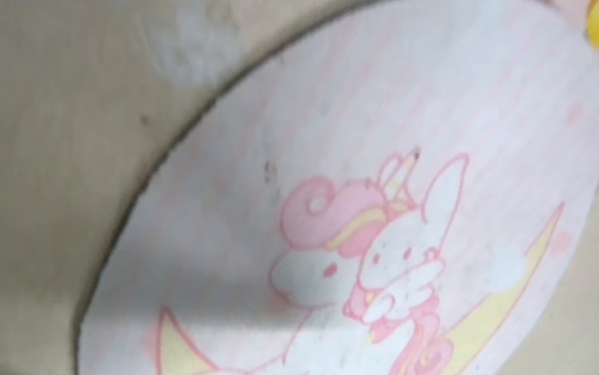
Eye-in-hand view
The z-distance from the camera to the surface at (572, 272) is 0.153 m.
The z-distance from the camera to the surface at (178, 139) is 0.063 m.
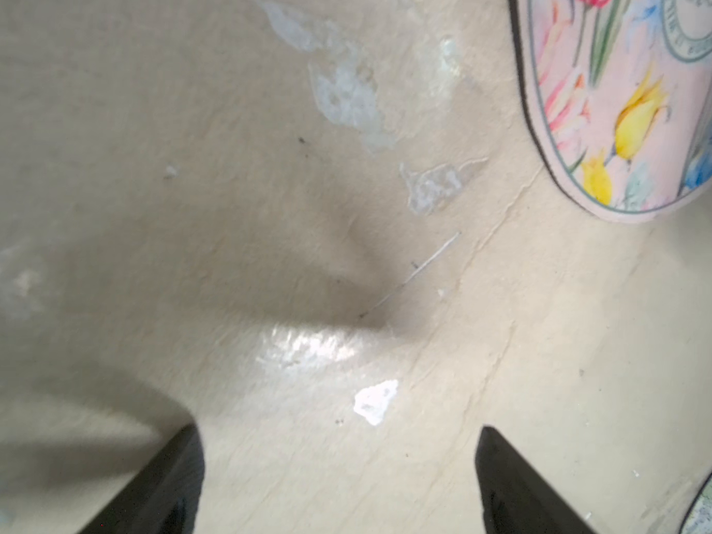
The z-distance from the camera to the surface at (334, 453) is 0.120 m.
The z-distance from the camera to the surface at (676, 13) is 0.114 m.
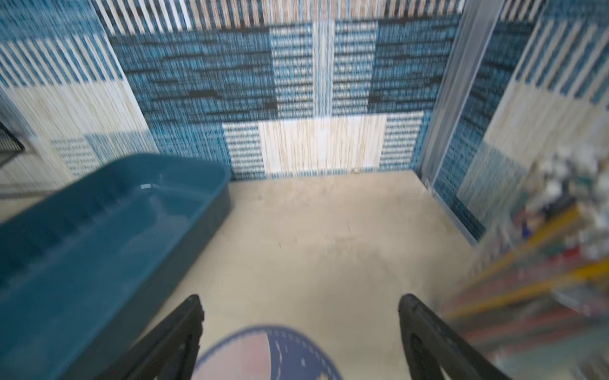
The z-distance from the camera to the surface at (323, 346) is 0.229 m.
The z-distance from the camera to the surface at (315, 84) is 0.388 m.
